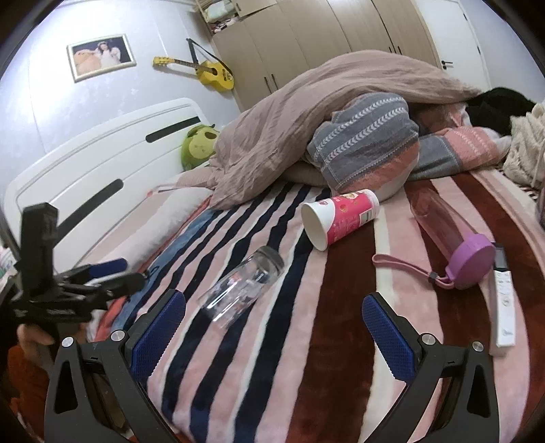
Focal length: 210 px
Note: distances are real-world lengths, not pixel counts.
Input: distance between pixel <325, 173> and pixel <204, 195>? Roughly is fine. Tell me briefly.
Output: Around 49 cm, point to point.
Input: I need the actual distance from pixel <308, 214> to pixel <221, 211>, not the on-screen one. Roughly is fine. Tell me briefly.
Output: Just about 40 cm.
Input: If you stretched a string from pixel <402, 183> straight to pixel <314, 253>, how long would it be? Roughly is fine. Answer in a sentence.
Output: They're about 25 cm apart.
Input: Quick one: depth of pixel <402, 183>? Roughly is fine. Tell me briefly.
Output: Depth: 38 cm.
Input: Of pixel <308, 214> and pixel <221, 211>, which sits deeper in the scene? Answer in a sentence.
Output: It's pixel <221, 211>.
Input: Compared with pixel <204, 195>, is pixel <278, 208> farther from the camera?
Output: No
Input: Could you estimate how far pixel <314, 253> is from the camera? Roughly is fine. Tell me briefly.
Output: Roughly 34 cm from the viewpoint.
Input: Looking at this photo, what's the depth of pixel <325, 173>? Roughly is fine. Tell me briefly.
Output: 44 cm, roughly.
